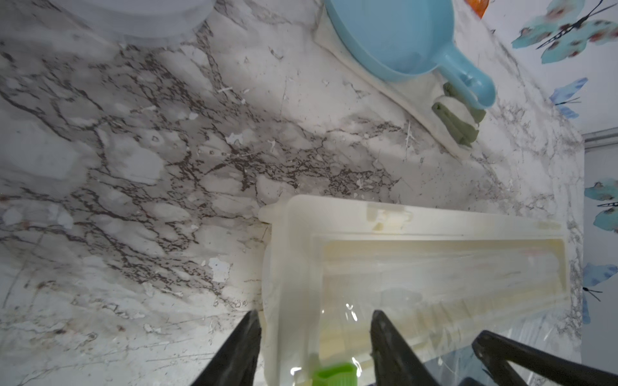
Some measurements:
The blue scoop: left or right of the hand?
right
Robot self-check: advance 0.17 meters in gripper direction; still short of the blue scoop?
yes
